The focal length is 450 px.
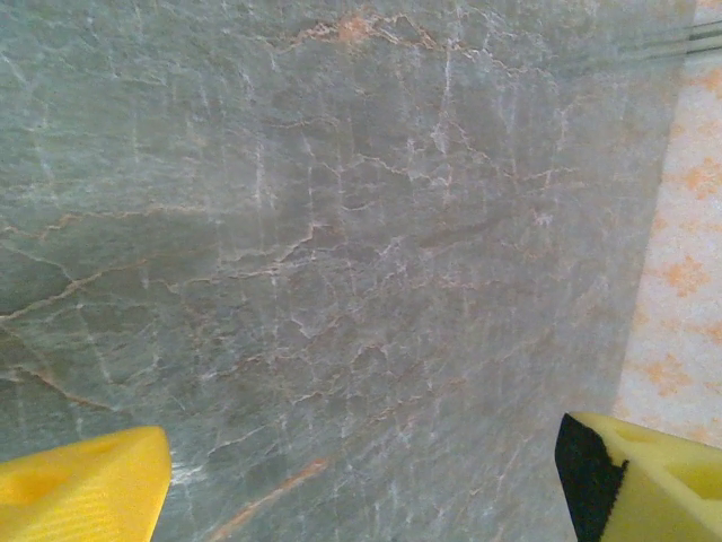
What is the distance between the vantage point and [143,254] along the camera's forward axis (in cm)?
11.8

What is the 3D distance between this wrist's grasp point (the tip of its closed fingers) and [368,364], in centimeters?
10.0

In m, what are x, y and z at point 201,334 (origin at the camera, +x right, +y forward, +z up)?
(-0.047, 0.134, -0.019)

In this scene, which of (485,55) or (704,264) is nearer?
(485,55)

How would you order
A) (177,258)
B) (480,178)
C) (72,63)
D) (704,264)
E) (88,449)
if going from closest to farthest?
(88,449) → (72,63) → (177,258) → (480,178) → (704,264)

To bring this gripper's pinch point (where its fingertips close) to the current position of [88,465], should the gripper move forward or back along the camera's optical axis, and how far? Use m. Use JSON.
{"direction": "back", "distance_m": 0.021}

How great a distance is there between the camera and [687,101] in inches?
25.41

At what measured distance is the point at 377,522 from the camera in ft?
0.712

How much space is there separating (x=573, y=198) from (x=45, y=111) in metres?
0.346

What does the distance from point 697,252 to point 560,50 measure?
48.6 cm

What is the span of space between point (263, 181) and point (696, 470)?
0.126 metres

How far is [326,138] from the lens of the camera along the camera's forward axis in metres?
0.158

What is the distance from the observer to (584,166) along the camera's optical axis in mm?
352

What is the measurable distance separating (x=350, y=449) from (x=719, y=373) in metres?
0.617

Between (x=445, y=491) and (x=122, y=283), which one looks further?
(x=445, y=491)

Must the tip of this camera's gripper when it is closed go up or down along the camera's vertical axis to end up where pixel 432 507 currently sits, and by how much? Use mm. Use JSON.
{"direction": "down", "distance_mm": 102}

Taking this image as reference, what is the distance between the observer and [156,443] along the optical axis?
89 millimetres

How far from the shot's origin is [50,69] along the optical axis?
0.098m

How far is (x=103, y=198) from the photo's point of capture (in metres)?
0.109

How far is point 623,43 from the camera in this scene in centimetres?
37.6

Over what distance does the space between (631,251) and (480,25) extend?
0.398 meters

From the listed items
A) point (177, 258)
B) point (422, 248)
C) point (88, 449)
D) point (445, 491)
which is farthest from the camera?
point (445, 491)

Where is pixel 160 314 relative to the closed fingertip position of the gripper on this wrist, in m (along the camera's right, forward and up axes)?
(-0.056, 0.031, 0.023)

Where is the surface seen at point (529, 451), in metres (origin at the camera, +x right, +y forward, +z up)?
(0.142, 0.359, -0.146)

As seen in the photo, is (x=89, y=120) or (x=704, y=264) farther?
(x=704, y=264)

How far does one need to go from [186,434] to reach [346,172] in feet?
0.344

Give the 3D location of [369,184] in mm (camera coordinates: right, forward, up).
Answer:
(6, 177, 35)
